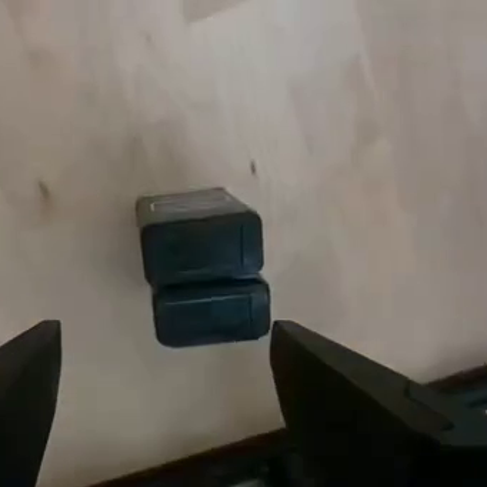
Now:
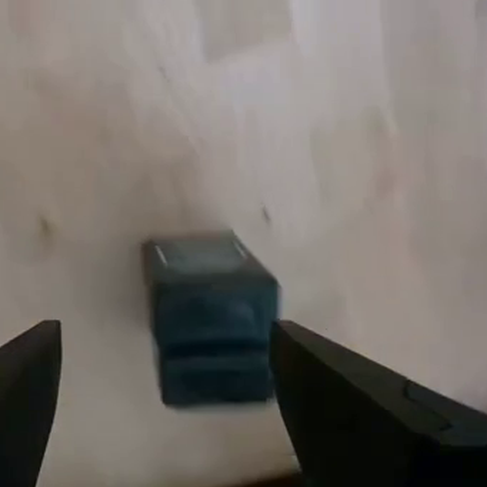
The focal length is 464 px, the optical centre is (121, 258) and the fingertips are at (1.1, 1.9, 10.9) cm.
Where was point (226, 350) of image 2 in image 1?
[216, 287]
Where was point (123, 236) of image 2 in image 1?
[116, 196]
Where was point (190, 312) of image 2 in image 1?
[178, 251]
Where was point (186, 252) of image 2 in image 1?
[173, 200]
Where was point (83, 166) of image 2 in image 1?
[76, 131]
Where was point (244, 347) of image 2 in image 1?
[234, 284]
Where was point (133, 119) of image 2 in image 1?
[120, 84]
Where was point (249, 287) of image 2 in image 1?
[231, 222]
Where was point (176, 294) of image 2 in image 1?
[163, 234]
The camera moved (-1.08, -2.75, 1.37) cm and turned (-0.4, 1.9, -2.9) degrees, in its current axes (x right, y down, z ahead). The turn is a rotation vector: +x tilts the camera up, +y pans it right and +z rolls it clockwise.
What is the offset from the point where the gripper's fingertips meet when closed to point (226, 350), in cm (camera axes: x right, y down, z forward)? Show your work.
In image 1: (216, 287)
Lens distortion: small
Without the rotation = (216, 287) rotated by (0.4, -1.9, 2.9) degrees = (199, 288)
Shift in y = 288 − 350 = -62 px
Pixels from centre = 288 − 258 = 30 px
Depth = (focal length × move down − pixels from centre × move ahead) / shift = (464 × (-2.75) − 30 × 1.37) / (-62) = (-1276 − 41.1) / (-62) = -1317.1 / (-62) = 21.2 cm
Right of the camera = (x − centre x) × depth / focal length = (226 − 121) × 21.2 / 464 = 4.8 cm
Down from the camera = (y − centre y) × depth / focal length = (350 − 258) × 21.2 / 464 = 4.2 cm
From the fingertips = (right, down, depth) − fingertips = (4.8, 4.2, 21.2) − (1.1, 1.9, 10.9) = (3.7, 2.3, 10.3) cm
Between the fingers? no
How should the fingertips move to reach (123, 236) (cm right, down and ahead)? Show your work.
In image 1: (116, 196)
Lens distortion: small
Without the rotation = (116, 196) rotated by (0.4, -1.9, 2.9) degrees = (104, 192)
Shift in y = 192 − 236 = -44 px
Pixels from centre = 192 − 258 = -66 px
Depth = (focal length × move down − pixels from centre × move ahead) / shift = (464 × (-2.75) − (-66) × 1.37) / (-44) = (-1276 − (-90.42)) / (-44) = -1185.58 / (-44) = 26.9 cm
Right of the camera = (x − centre x) × depth / focal length = (123 − 121) × 26.9 / 464 = 0.1 cm
Down from the camera = (y − centre y) × depth / focal length = (236 − 258) × 26.9 / 464 = -1.3 cm
From the fingertips = (right, down, depth) − fingertips = (0.1, -1.3, 26.9) − (1.1, 1.9, 10.9) = (-1.0, -3.2, 16.0) cm
Between the fingers? no
